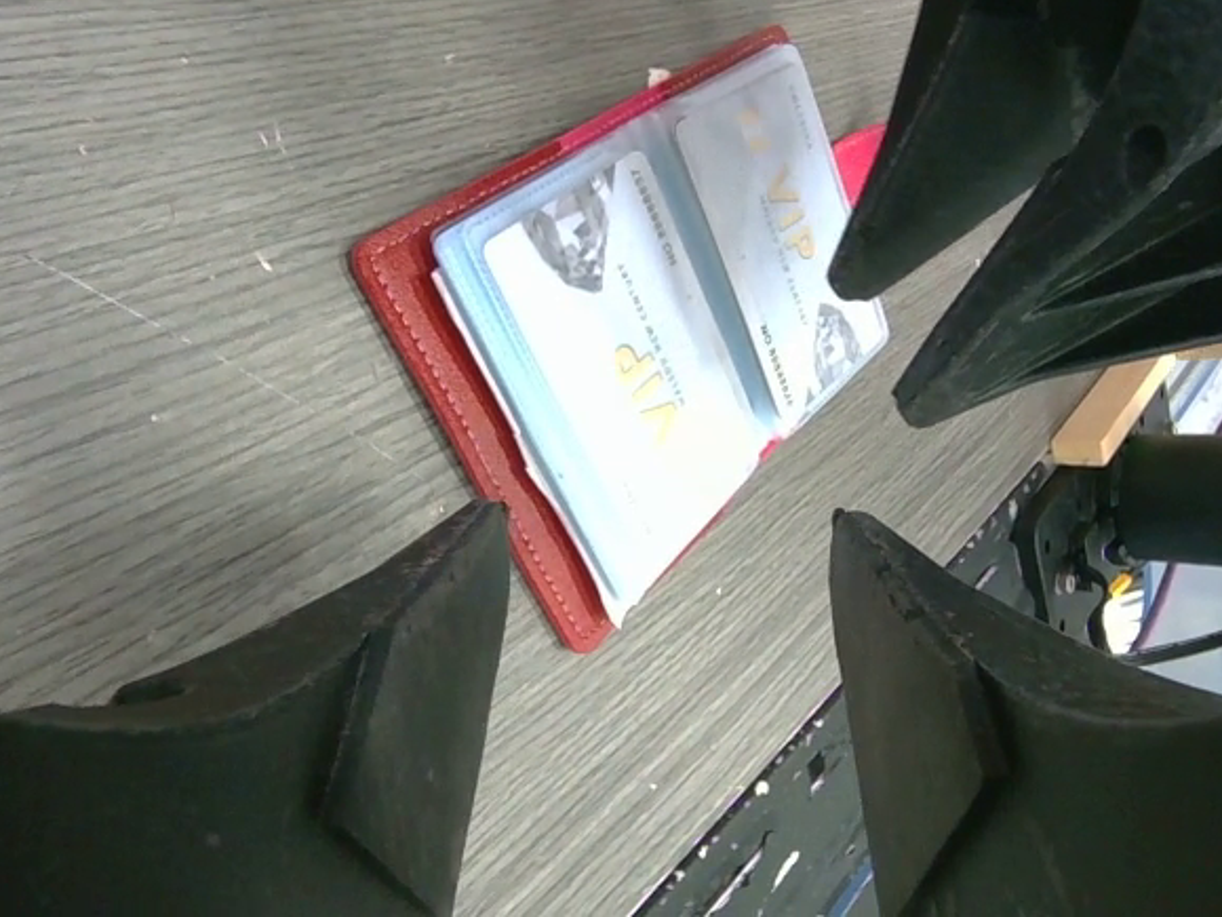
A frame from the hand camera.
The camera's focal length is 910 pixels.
From the VIP credit card at x=753, y=146, in which camera directions and by how much does the red card holder at x=395, y=254 lie? Left/right, up/down, forward/back please. (in m) No need to be exact.
=> left 0.07 metres / down 0.04 metres / back 0.07 metres
Consider the red card holder at x=395, y=254. Is the tucked VIP card at x=586, y=264 to its right or its left in the image?
=> right
